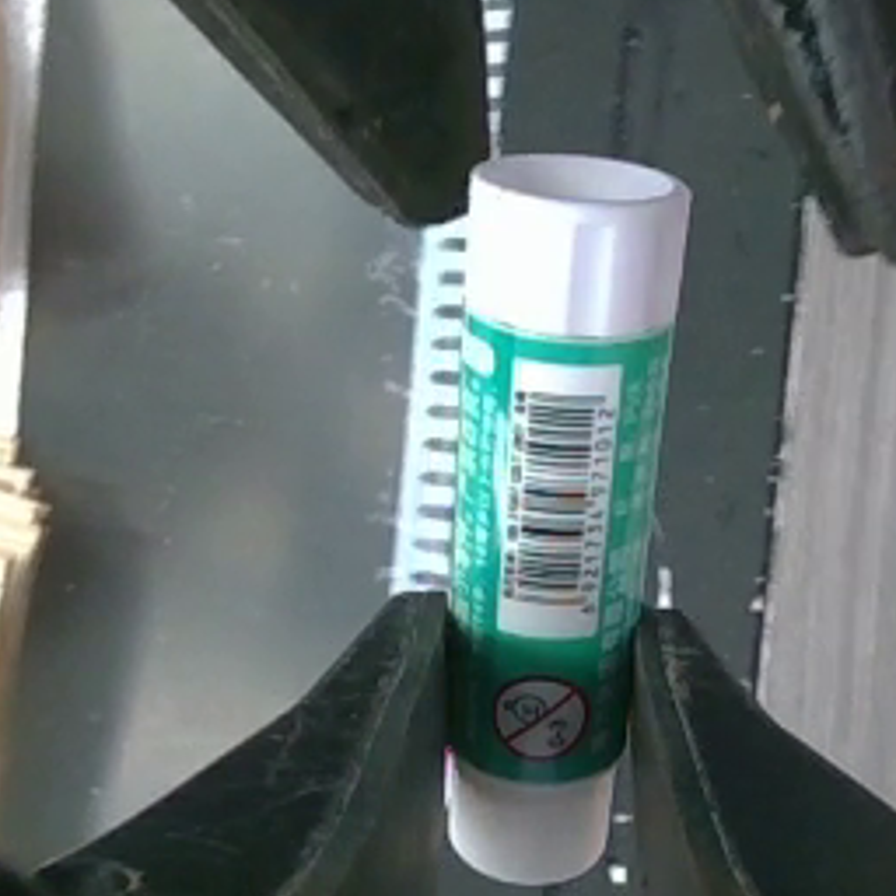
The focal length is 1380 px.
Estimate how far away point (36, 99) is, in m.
0.530
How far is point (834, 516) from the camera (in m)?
0.387
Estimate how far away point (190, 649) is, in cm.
49.3
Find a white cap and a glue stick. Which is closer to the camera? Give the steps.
White cap: pixel (523, 834), depth: about 14.0 cm
Glue stick: pixel (575, 232), depth: about 11.4 cm
Comparison: 11.4 < 14.0
Closer: glue stick
